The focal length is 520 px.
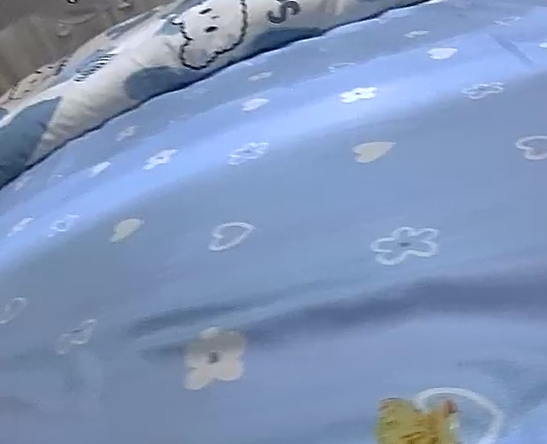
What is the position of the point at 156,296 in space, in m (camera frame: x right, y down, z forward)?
(-0.086, 0.053, 0.372)

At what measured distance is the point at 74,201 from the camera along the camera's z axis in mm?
662

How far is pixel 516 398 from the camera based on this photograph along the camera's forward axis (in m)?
0.186

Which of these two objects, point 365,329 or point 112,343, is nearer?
point 365,329

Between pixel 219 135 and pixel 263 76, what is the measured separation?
0.215 meters

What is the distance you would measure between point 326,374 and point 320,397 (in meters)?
0.015

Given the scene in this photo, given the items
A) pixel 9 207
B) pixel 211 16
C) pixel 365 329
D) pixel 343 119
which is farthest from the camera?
pixel 211 16

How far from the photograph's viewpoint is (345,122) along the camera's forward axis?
20.32 inches

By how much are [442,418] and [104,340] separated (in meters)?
0.259

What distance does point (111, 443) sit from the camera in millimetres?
262

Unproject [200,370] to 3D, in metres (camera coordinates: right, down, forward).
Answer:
(-0.042, 0.084, 0.285)

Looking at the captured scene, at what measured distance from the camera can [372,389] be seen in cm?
22.3

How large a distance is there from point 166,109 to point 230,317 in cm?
62.8

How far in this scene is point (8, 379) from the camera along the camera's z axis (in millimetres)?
371

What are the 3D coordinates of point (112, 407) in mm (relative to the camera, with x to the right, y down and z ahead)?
(-100, 109, 288)

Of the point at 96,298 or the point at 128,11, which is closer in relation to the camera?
the point at 96,298

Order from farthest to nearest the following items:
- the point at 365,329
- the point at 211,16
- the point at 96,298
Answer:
the point at 211,16 > the point at 96,298 > the point at 365,329

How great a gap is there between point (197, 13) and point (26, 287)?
2.265 feet

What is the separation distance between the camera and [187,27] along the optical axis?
0.967m

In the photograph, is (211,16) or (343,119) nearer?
(343,119)

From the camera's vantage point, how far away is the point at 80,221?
58.4 cm

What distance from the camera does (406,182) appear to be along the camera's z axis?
1.220 ft

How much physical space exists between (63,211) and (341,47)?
482 millimetres
